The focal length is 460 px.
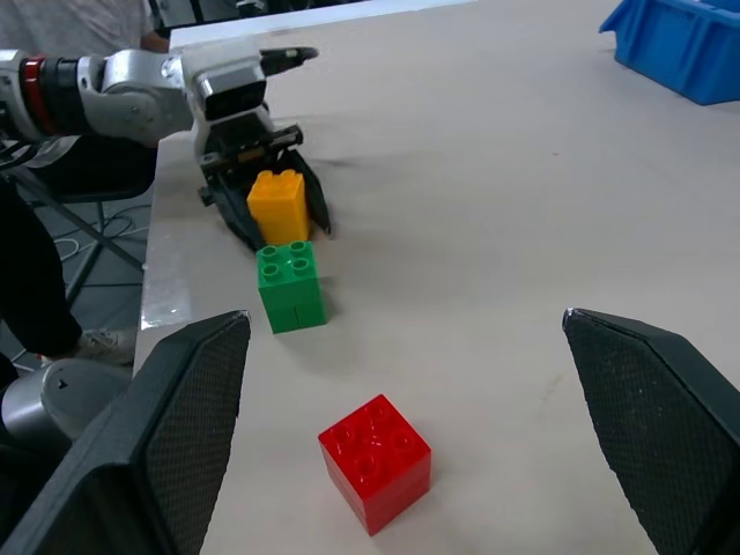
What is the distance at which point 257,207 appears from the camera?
294mm

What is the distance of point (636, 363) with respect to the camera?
2.99 inches

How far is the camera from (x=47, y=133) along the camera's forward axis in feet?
1.193

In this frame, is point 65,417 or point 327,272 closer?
point 327,272

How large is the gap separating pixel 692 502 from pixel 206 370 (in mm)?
75

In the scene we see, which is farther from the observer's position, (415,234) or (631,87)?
(631,87)

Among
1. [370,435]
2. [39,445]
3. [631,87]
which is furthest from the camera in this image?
[631,87]

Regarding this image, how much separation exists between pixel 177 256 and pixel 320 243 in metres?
0.101

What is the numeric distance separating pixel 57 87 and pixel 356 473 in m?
0.363

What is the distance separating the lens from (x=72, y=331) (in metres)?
1.073

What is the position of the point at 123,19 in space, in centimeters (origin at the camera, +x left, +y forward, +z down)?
(49.0, 91.7, -52.3)

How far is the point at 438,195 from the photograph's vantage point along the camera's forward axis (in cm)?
34.8

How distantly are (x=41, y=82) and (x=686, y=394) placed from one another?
43.1cm

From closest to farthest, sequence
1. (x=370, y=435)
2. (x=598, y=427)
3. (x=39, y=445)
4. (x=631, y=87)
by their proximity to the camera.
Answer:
(x=598, y=427)
(x=370, y=435)
(x=39, y=445)
(x=631, y=87)

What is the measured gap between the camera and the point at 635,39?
50.4 centimetres

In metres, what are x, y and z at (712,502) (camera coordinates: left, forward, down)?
(-0.046, 0.060, 0.030)

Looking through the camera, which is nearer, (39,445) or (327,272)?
(327,272)

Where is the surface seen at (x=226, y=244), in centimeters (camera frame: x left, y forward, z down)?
(9.8, 32.2, -2.3)

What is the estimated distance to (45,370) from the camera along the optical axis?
1.265 ft

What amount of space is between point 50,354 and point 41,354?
0.066 ft

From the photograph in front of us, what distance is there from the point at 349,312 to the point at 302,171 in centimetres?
12.3

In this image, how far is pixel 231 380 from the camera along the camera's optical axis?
0.293 feet

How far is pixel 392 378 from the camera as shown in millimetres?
227
